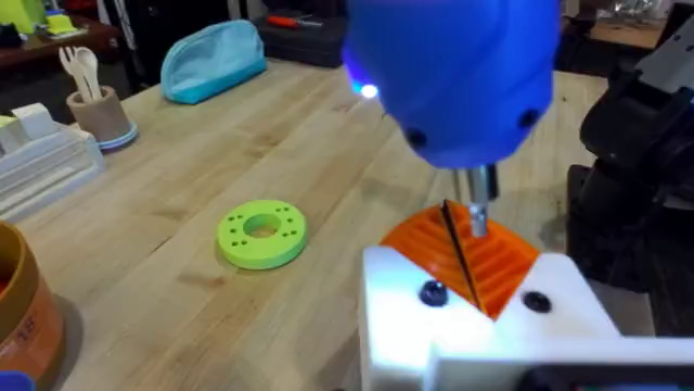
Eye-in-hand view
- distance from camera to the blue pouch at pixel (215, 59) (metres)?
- 0.683m.
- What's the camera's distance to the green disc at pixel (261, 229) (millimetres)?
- 415mm.
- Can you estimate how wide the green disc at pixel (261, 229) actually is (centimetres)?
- 8.7cm.
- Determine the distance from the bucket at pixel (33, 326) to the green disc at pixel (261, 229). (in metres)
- 0.204m.
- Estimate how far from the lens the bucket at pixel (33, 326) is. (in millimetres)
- 254mm.
